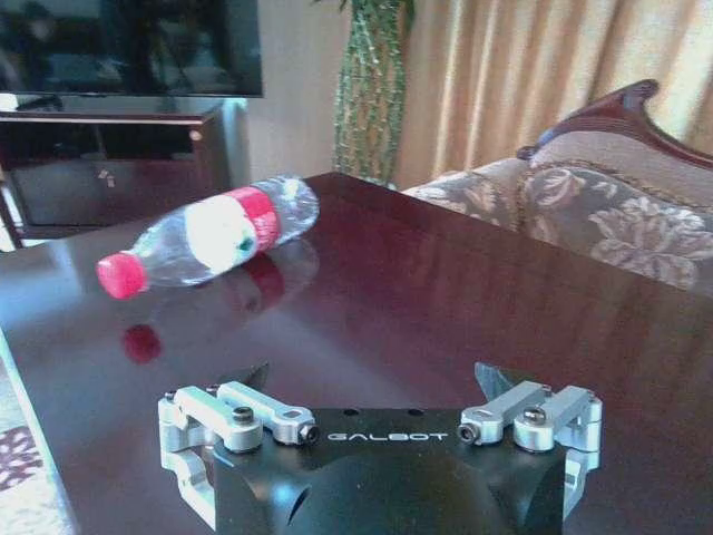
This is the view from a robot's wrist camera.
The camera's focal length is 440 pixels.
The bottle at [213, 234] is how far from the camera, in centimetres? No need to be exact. 36cm
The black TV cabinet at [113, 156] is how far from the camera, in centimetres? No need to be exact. 208cm
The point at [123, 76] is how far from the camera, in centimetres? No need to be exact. 201cm
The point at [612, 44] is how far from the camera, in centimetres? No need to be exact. 176cm
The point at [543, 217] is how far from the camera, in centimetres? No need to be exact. 130cm
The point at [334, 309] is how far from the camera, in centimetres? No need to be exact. 34cm
